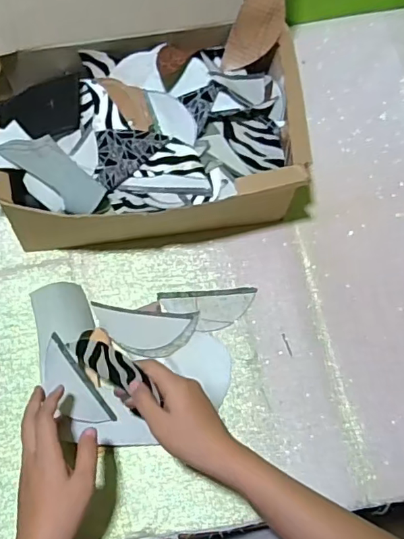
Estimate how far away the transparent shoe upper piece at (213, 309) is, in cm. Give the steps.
Edge pixels: (157, 302), (256, 295)
Real size ~ 11.4 cm
Size in the image = sqrt((256 - 157)**2 + (302 - 295)**2) = 99 px
Focal length ~ 520 px
Distance from the camera = focal length * real size / size in the image = 520 * 11.4 / 99 = 59.9 cm
